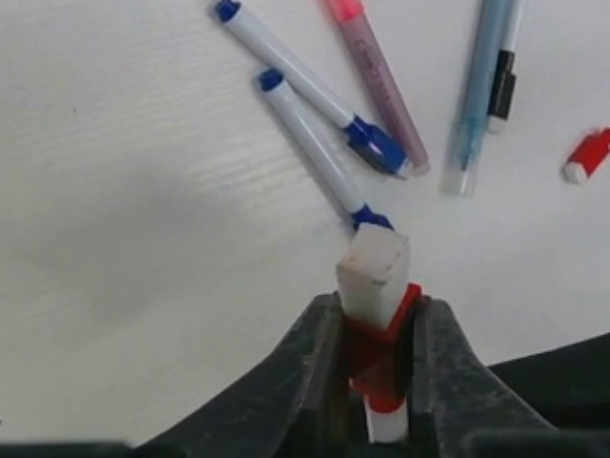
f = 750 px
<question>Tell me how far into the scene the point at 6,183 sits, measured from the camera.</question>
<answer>25.3 cm</answer>
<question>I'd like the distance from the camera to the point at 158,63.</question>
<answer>27.1 cm</answer>
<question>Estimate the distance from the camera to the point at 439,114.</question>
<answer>34.8 cm</answer>
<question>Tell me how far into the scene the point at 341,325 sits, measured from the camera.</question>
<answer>12.3 cm</answer>
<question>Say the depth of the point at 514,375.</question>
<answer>16.4 cm</answer>
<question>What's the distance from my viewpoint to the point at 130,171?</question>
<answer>27.4 cm</answer>
